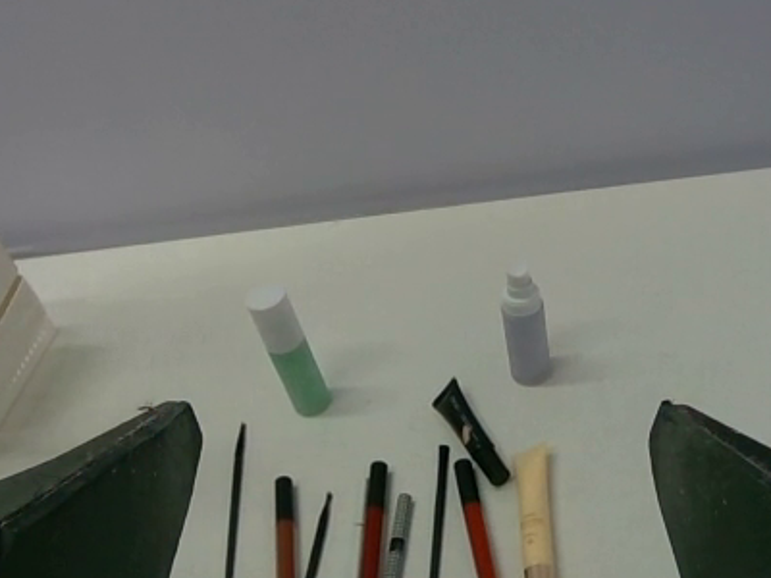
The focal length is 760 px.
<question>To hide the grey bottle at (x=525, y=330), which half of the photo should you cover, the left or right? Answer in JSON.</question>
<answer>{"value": "right"}</answer>
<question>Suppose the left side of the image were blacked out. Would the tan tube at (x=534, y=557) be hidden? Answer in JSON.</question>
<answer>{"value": "no"}</answer>
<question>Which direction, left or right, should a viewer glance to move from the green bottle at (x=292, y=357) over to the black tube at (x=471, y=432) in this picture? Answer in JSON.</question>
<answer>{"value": "right"}</answer>
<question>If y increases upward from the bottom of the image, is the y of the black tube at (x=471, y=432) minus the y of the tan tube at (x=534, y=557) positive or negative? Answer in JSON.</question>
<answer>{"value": "positive"}</answer>
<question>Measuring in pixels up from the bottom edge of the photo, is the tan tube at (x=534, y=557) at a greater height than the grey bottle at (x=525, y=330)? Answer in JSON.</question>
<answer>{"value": "no"}</answer>
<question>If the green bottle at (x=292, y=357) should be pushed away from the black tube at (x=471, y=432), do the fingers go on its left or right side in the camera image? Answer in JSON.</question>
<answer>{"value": "right"}</answer>
